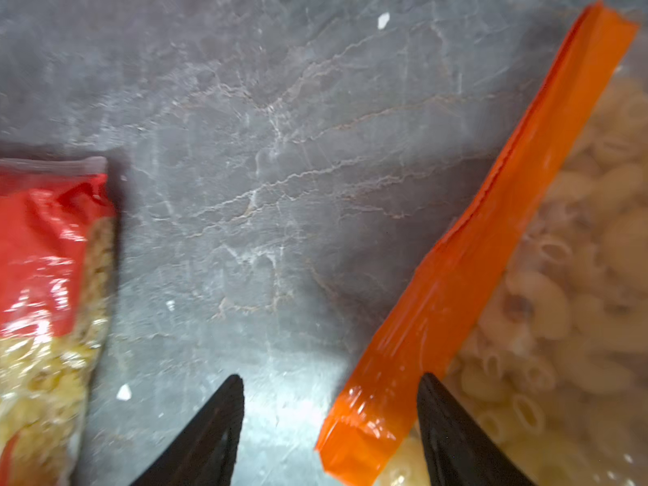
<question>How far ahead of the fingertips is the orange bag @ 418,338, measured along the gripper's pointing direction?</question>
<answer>1.6 centimetres</answer>
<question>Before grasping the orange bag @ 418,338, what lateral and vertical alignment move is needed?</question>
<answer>right: 3.7 centimetres, up: 0.7 centimetres</answer>
